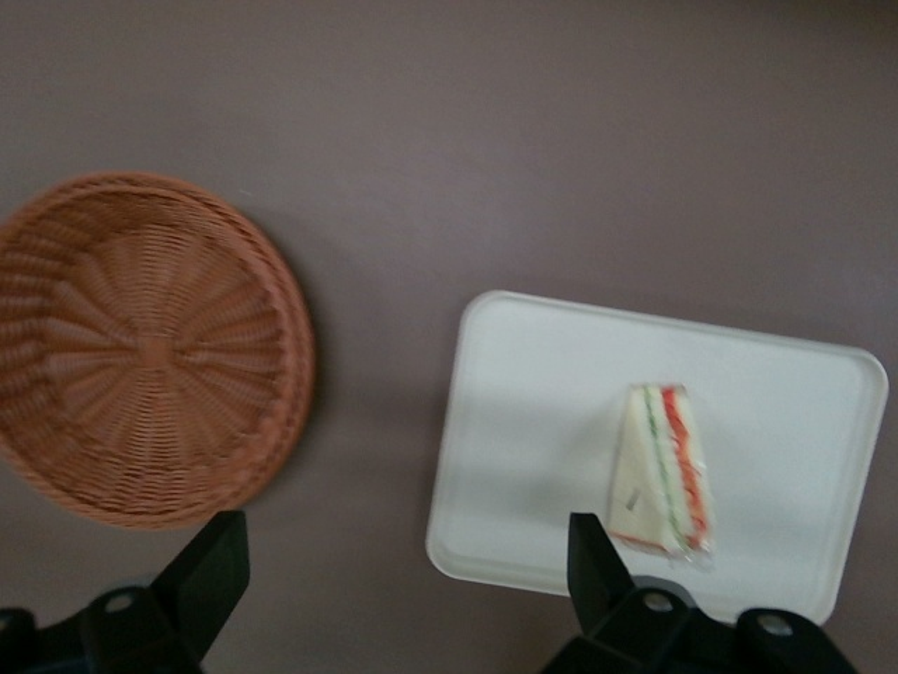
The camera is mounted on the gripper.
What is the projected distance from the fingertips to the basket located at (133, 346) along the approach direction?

roughly 12.6 inches

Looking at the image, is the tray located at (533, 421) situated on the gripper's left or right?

right

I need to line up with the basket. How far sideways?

left by 10.6 inches

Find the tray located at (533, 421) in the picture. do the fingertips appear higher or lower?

lower

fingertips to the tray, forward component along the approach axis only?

roughly 12.5 inches

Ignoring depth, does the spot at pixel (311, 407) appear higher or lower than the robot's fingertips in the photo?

higher

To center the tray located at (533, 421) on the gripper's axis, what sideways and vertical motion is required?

right by 3.4 inches and down by 2.8 inches

